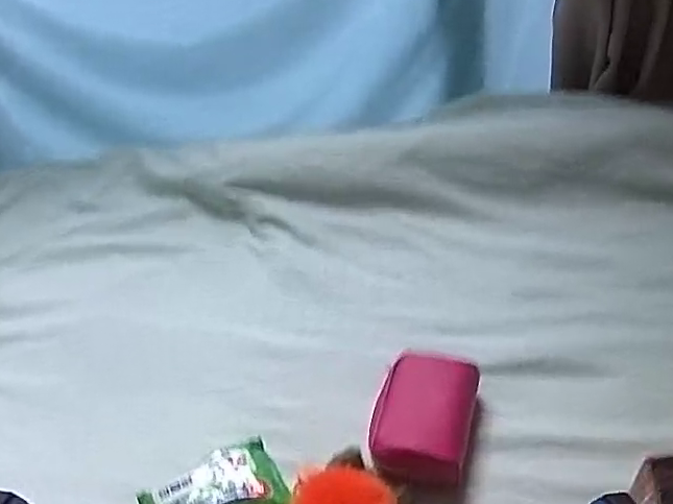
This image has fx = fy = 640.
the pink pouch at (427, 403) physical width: 7.2 cm.
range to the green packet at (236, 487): 44.1 cm.
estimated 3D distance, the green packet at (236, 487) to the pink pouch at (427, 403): 15.1 cm.
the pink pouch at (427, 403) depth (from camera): 46.2 cm.
